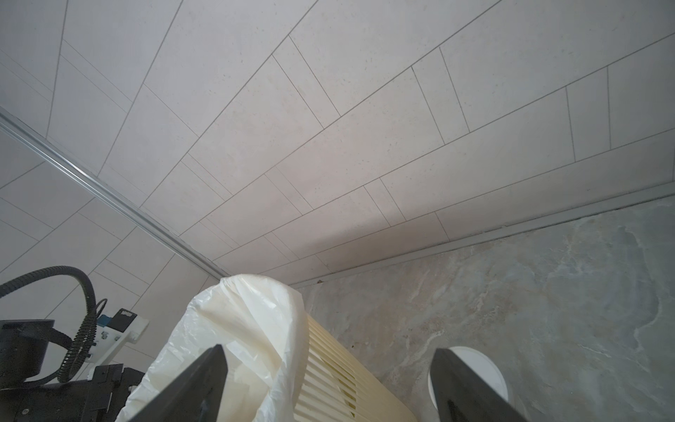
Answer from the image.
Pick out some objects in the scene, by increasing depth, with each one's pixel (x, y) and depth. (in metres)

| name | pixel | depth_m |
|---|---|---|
| cream plastic trash bin | [335, 386] | 0.206 |
| white plastic bag | [259, 323] | 0.305 |

